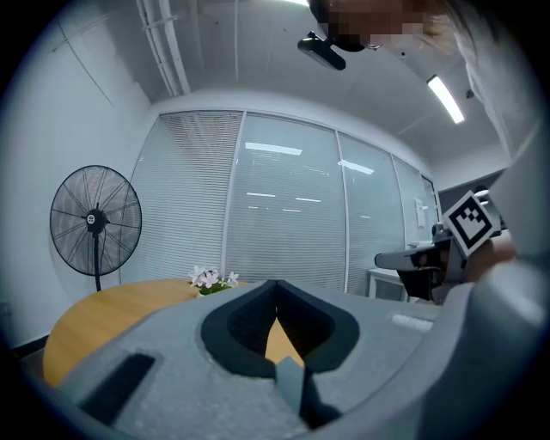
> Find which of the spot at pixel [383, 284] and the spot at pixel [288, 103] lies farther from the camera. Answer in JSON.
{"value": "spot at pixel [288, 103]"}
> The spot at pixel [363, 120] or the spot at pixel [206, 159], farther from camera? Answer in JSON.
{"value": "spot at pixel [363, 120]"}
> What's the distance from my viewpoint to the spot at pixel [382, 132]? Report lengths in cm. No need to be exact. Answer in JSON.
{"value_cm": 160}
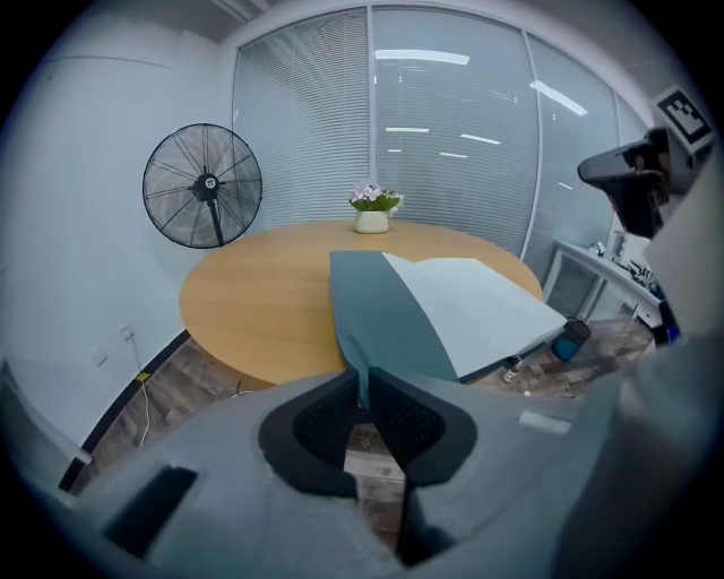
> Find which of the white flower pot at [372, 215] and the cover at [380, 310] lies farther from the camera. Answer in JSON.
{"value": "white flower pot"}
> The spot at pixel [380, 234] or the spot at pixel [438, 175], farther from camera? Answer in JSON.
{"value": "spot at pixel [438, 175]"}
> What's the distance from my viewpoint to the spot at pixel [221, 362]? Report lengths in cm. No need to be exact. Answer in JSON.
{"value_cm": 12}
